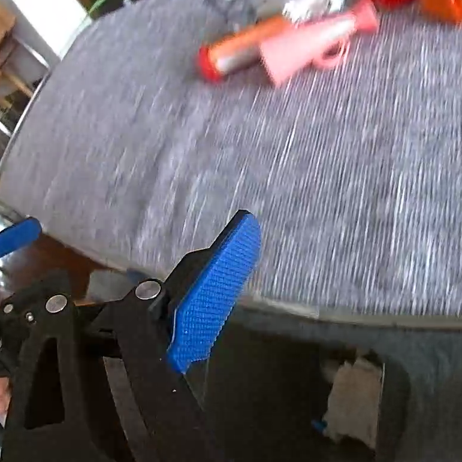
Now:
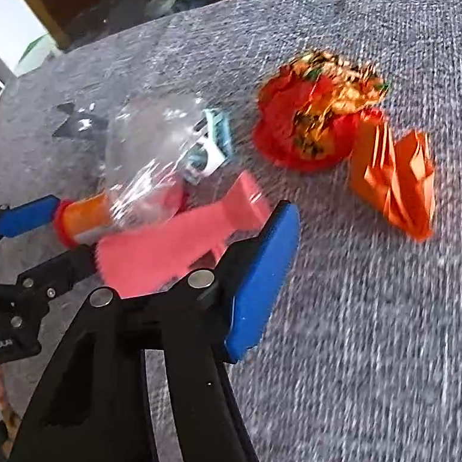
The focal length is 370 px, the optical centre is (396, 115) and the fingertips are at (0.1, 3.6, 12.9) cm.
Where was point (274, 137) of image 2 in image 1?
out of view
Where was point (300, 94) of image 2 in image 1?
out of view
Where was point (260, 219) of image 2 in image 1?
[374, 23]
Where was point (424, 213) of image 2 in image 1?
out of view
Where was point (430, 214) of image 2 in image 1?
out of view
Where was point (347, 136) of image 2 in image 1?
out of view
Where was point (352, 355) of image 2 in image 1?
[429, 79]
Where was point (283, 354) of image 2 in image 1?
[386, 86]
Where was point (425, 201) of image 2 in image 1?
out of view
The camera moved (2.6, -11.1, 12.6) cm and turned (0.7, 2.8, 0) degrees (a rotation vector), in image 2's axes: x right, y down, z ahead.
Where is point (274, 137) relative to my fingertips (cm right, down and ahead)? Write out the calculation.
Match in image 1: out of view, so can't triangulate
Depth by eye ≈ 16.6 cm
Right of the camera ≈ -5.7 cm
Down from the camera ≈ 1.1 cm
From the fingertips = (right, down, depth) − fingertips = (-5.7, 1.1, 16.6) − (0.1, 3.6, 12.9) = (-5.8, -2.5, 3.7) cm
Is that point where the fingertips would close? no
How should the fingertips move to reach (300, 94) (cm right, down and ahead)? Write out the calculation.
Match in image 1: out of view, so can't triangulate
Depth by eye ≈ 15.1 cm
Right of the camera = (x − centre x) × depth / focal length = (300 − 396) × 15.1 / 370 = -3.9 cm
Down from the camera = (y − centre y) × depth / focal length = (94 − 115) × 15.1 / 370 = -0.9 cm
From the fingertips = (right, down, depth) − fingertips = (-3.9, -0.9, 15.1) − (0.1, 3.6, 12.9) = (-4.0, -4.5, 2.2) cm
Is that point where the fingertips would close? no
